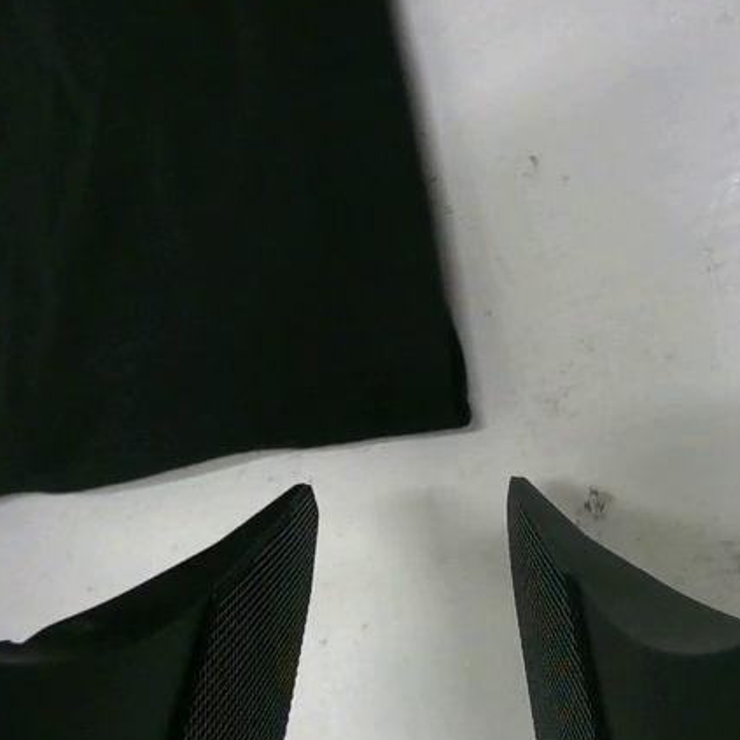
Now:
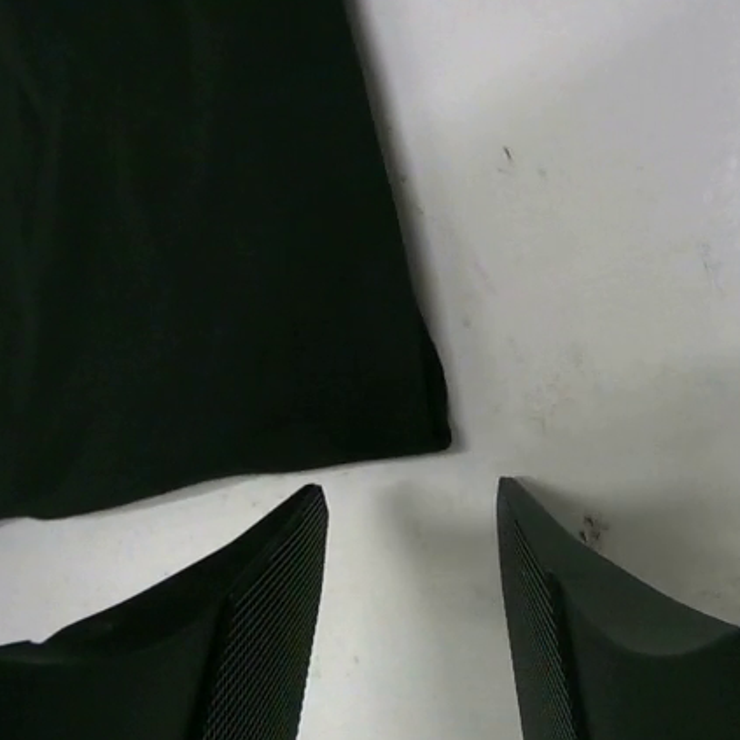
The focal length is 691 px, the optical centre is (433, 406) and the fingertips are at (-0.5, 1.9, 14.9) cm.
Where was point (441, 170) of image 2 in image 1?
[470, 172]
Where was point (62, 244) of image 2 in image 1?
[89, 228]
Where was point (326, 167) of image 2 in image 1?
[362, 164]
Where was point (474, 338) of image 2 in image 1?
[495, 327]
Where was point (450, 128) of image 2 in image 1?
[480, 133]
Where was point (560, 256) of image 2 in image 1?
[578, 254]
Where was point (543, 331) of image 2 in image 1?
[559, 321]
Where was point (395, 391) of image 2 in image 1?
[418, 373]
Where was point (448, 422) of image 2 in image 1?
[468, 402]
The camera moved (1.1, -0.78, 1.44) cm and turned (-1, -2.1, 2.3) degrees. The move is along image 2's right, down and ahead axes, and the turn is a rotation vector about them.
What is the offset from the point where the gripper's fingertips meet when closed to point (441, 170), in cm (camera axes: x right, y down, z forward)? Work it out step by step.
Match in image 1: (470, 172)
Lens distortion: small
With the camera's turn undone = (470, 172) rotated by (1, 2.1, -2.3) degrees = (486, 156)
Disparity in x = 486 - 441 = 45 px
Pixels from centre = 486 - 433 = 53 px
Depth = (focal length * move right - pixels from centre * move ahead) / disparity = (691 * 1.1 - 53 * 1.44) / 45 = (760.1 - 76.32) / 45 = 683.78 / 45 = 15.2 cm
Right of the camera = (x - centre x) * depth / focal length = (441 - 433) * 15.2 / 691 = 0.2 cm
Down from the camera = (y - centre y) * depth / focal length = (170 - 406) * 15.2 / 691 = -5.2 cm
From the fingertips = (right, down, depth) - fingertips = (0.2, -5.2, 15.2) - (-0.5, 1.9, 14.9) = (0.7, -7.1, 0.3) cm
Would closing now pinch that exact spot? no
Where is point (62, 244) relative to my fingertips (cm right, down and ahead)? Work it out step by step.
Match in image 1: (89, 228)
Lens distortion: small
With the camera's turn undone = (89, 228) rotated by (1, 2.1, -2.3) degrees = (112, 232)
Disparity in x = 112 - 62 = 50 px
Pixels from centre = 112 - 433 = -321 px
Depth = (focal length * move right - pixels from centre * move ahead) / disparity = (691 * 1.1 - (-321) * 1.44) / 50 = (760.1 - (-462.24)) / 50 = 1222.34 / 50 = 24.4 cm
Right of the camera ≈ -13.3 cm
Down from the camera ≈ -5.8 cm
From the fingertips = (right, down, depth) - fingertips = (-13.3, -5.8, 24.4) - (-0.5, 1.9, 14.9) = (-12.8, -7.7, 9.5) cm
Would closing now pinch that exact spot? no
